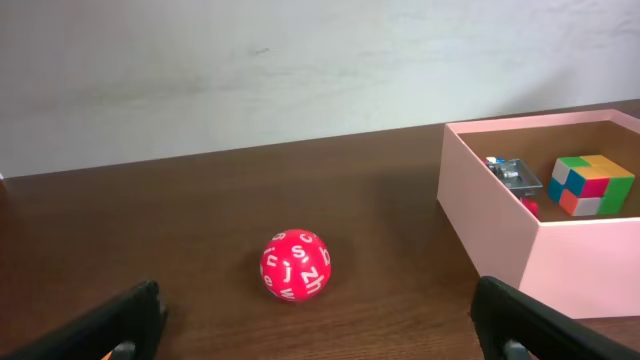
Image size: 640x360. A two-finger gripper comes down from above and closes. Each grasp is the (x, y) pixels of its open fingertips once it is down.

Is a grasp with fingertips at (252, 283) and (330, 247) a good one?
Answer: Yes

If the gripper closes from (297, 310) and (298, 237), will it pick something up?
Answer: Yes

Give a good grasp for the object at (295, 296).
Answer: [[254, 286], [335, 254]]

